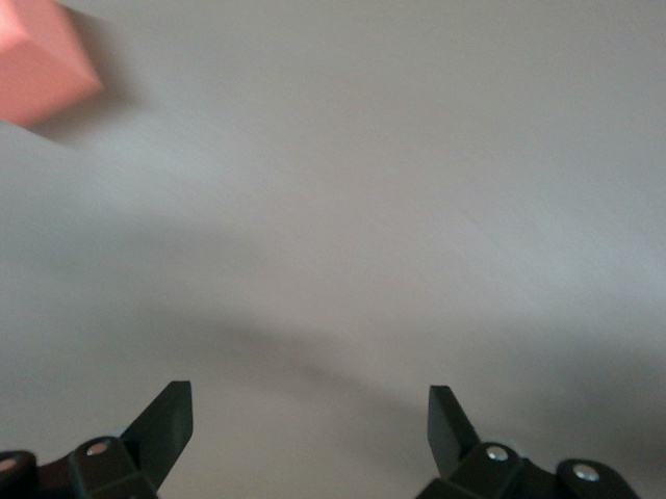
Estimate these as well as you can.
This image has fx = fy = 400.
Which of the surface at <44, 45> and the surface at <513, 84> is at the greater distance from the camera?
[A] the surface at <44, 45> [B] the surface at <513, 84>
B
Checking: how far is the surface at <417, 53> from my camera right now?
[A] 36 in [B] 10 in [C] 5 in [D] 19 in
B
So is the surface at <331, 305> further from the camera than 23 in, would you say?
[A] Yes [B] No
B
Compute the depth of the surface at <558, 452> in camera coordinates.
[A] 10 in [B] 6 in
A
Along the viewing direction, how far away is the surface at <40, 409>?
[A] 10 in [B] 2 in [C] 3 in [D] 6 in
A
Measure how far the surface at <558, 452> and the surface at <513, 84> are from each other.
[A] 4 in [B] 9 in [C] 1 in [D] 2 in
B
